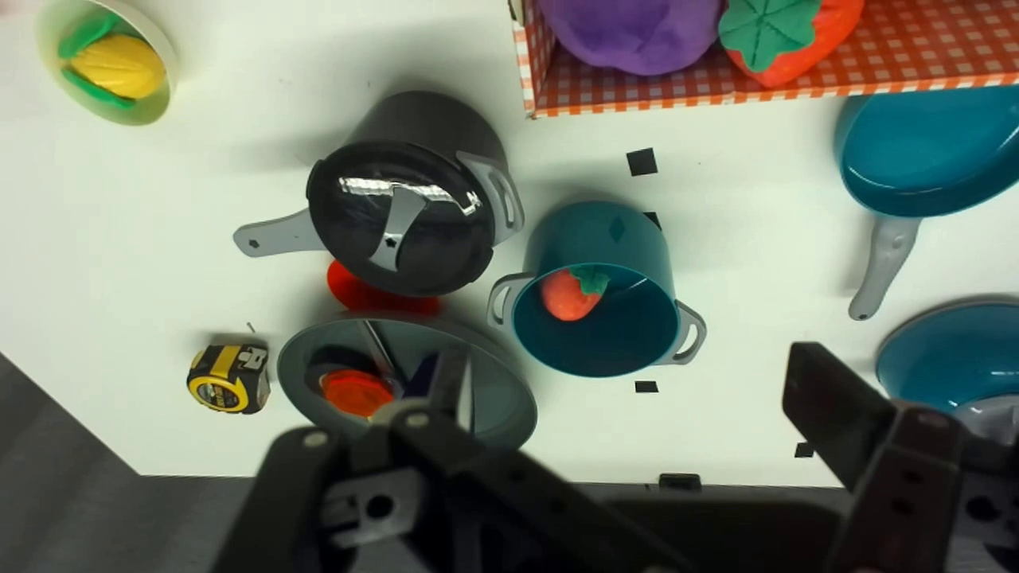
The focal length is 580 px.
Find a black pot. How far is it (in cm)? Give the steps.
Location: (433, 120)
Edge pixels: (334, 152), (457, 289)
Size in pixels = sqrt((457 - 334)^2 + (289 - 152)^2) = 184 px
Actual size ≈ 11.0 cm
Depth = focal length * actual size / size in pixels = 580 * 11.0 / 184 = 34.7 cm
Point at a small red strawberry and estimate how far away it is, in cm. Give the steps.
Location: (566, 298)
Edge pixels: (540, 294), (603, 294)
Size in pixels = 603 - 540 = 63 px
Actual size ≈ 4.7 cm
Depth = focal length * actual size / size in pixels = 580 * 4.7 / 63 = 43.3 cm
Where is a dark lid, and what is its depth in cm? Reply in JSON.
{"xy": [435, 238], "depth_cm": 34.6}
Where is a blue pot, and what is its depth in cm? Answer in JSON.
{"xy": [598, 238], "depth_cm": 38.2}
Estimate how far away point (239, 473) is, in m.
0.80
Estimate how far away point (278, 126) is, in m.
0.41
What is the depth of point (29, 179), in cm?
47.9
